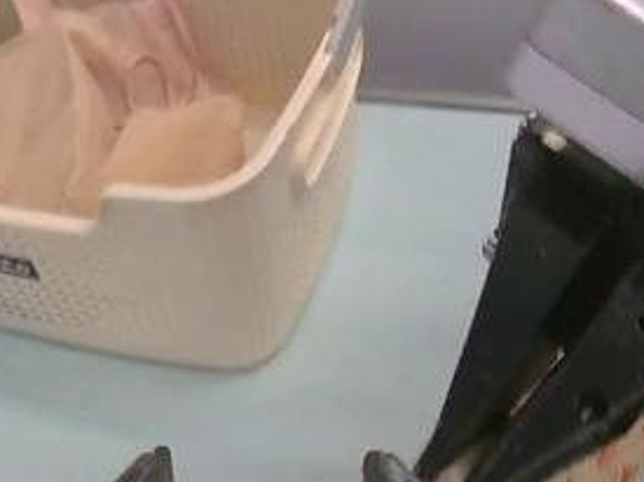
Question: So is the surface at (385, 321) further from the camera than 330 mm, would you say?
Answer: Yep.

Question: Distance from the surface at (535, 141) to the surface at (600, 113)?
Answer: 53 mm.

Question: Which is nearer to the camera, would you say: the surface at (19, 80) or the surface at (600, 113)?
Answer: The surface at (600, 113).

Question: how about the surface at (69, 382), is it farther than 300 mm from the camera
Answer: Yep.

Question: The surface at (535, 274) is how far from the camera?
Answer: 224 mm.

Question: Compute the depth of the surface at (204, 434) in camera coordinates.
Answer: 581 mm.

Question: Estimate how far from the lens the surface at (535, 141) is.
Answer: 217 mm.

